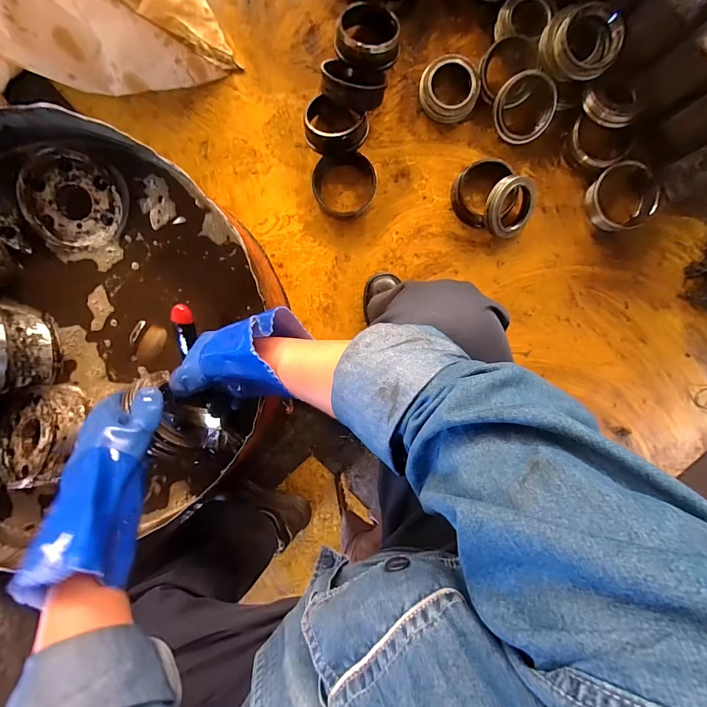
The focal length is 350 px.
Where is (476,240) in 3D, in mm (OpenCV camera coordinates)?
(255, -235, 727)

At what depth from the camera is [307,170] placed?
0.72 metres

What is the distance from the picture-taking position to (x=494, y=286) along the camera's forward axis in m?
0.73

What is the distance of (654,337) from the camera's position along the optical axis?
69.6 cm

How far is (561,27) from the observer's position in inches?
23.87

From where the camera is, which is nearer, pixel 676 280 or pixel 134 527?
pixel 134 527

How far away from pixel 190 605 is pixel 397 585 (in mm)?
367

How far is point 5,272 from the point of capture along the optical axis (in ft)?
1.44

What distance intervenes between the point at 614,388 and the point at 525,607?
736 mm

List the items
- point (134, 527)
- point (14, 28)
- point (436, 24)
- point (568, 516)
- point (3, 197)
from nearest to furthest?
1. point (568, 516)
2. point (134, 527)
3. point (3, 197)
4. point (14, 28)
5. point (436, 24)

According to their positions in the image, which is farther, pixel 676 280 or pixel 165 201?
pixel 676 280

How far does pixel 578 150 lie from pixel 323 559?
0.84 meters

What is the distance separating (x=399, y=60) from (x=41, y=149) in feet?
2.06

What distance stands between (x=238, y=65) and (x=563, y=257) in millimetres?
748

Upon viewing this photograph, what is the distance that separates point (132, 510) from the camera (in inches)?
13.61

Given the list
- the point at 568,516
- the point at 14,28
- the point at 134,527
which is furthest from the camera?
the point at 14,28

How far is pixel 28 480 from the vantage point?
0.41 m

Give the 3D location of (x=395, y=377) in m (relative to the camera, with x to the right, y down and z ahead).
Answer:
(0.029, 0.016, 0.239)

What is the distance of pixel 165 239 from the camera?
0.46m

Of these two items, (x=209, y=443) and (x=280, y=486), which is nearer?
(x=209, y=443)

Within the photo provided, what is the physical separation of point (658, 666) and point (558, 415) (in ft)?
0.32

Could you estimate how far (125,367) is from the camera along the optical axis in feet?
1.55

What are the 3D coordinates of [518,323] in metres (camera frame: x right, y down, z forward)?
(0.345, -0.062, 0.731)
